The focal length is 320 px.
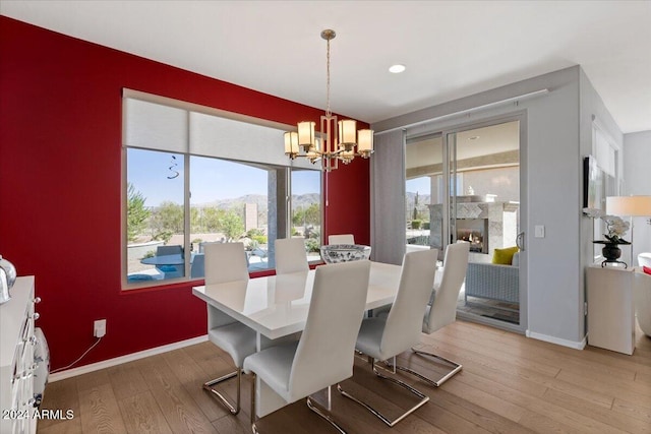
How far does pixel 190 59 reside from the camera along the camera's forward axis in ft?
9.47

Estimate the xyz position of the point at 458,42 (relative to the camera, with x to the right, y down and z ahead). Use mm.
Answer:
(1074, -1416, 2596)

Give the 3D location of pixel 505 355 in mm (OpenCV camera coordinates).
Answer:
(1599, 1232, 2857)

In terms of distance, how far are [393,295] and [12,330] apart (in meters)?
1.83

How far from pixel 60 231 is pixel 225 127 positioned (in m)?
1.71

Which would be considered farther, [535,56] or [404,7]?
[535,56]

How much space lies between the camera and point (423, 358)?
278 cm

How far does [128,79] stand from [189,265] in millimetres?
1778

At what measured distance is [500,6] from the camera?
215cm

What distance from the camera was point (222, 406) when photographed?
210 centimetres

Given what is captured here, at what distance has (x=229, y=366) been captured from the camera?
8.75ft

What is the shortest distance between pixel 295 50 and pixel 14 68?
2.06 meters

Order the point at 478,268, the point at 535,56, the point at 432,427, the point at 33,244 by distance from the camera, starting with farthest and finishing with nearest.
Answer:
1. the point at 478,268
2. the point at 535,56
3. the point at 33,244
4. the point at 432,427

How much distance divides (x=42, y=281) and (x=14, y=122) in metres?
1.17

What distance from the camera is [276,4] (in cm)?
214

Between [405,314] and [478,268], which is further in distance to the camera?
[478,268]

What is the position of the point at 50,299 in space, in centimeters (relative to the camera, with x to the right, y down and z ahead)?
(-208, 62, 243)

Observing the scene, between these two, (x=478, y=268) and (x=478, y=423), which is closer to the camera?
(x=478, y=423)

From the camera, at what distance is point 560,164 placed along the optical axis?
10.1 ft

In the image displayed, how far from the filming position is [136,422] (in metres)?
1.95

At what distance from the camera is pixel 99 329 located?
2.61 metres

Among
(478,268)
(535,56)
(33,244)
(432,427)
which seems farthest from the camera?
(478,268)

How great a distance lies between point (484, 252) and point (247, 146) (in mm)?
3008
